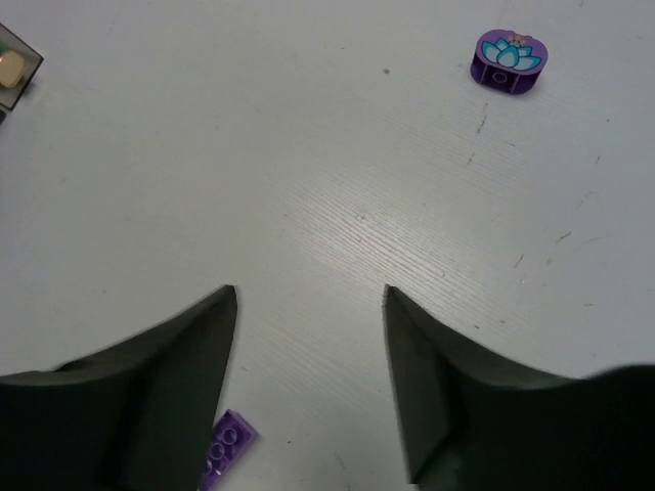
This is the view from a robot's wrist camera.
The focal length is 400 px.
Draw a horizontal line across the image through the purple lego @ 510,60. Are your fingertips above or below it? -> below
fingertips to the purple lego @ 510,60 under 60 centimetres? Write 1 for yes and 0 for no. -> 1
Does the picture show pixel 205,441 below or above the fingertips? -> below
